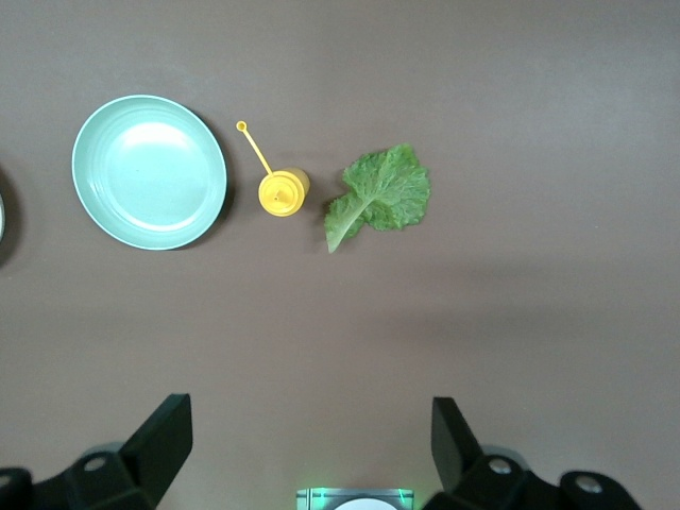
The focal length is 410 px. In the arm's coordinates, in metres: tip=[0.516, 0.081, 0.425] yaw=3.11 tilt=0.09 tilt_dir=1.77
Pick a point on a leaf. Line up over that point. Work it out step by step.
Leaf: pixel (388, 196)
Going straight down, the gripper lands at: (326, 238)
Gap right in the picture ≈ 0.084 m
Gap up in the picture ≈ 0.060 m
Picture right, in the arm's axes = (cos(yaw), sin(yaw)) = (cos(3.11), sin(3.11)) = (-1.000, 0.032)
Picture up, in the arm's axes = (-sin(yaw), cos(yaw)) = (-0.032, -1.000)
Move = gap right · picture right + gap up · picture up = 0.084 · (-1.000, 0.032) + 0.060 · (-0.032, -1.000) = (-0.086, -0.057) m
New position = tip + move = (0.516, 0.081) + (-0.086, -0.057) = (0.430, 0.024) m
Distance to move = √((-0.086)² + (-0.057)²) = 0.103 m
Lined up before the move (within 0.02 m)? 0.103 ≥ 0.02, so no
